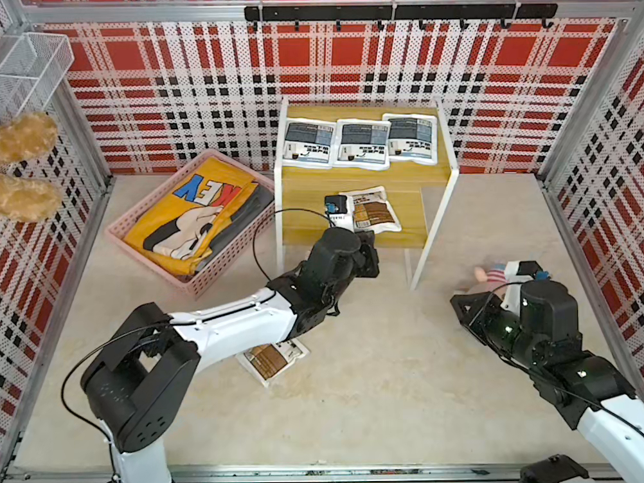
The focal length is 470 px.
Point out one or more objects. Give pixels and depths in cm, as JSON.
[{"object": "yellow printed cloth", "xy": [177, 233], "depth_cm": 103.2}, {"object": "pink plastic basket", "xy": [116, 235], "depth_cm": 103.4}, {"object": "white wire basket", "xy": [23, 76], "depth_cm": 78.9}]
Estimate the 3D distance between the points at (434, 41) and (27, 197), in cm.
82.2
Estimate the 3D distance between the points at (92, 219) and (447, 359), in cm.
92.0
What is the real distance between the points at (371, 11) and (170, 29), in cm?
40.7
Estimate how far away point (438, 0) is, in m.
0.924
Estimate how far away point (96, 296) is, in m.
1.016
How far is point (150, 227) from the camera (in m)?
1.049
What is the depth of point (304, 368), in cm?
90.7
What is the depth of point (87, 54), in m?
1.010
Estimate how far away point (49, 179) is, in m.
1.045
